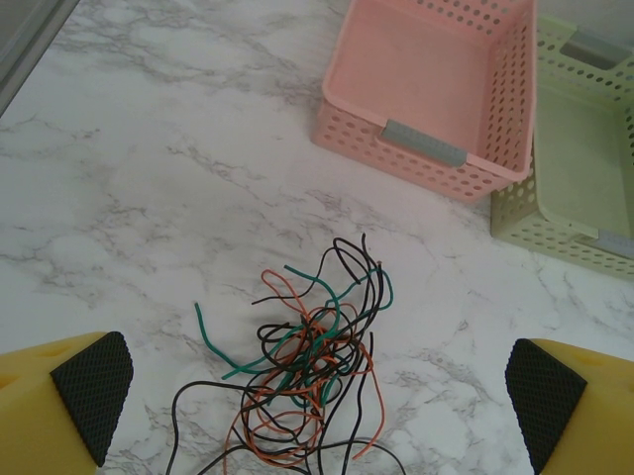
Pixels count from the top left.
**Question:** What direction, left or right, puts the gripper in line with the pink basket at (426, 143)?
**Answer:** Right

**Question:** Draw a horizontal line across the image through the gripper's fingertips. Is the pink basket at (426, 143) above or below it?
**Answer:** Above

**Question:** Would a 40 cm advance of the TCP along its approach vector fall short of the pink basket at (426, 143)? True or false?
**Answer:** False

